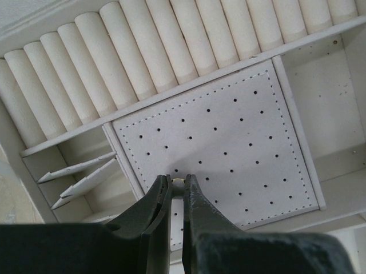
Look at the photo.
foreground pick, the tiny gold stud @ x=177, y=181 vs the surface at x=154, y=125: the tiny gold stud @ x=177, y=181
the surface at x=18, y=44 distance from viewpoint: 0.151m
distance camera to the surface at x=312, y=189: 0.146m
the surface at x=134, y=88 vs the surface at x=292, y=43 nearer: the surface at x=292, y=43
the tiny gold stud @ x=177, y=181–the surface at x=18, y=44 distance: 0.126m
